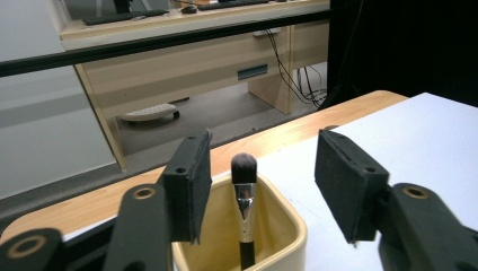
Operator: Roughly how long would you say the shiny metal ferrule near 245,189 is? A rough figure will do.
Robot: ~0.05 m
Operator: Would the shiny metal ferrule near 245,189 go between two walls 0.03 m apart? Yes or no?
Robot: yes
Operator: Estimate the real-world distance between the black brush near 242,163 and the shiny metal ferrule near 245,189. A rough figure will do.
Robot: ~0.02 m
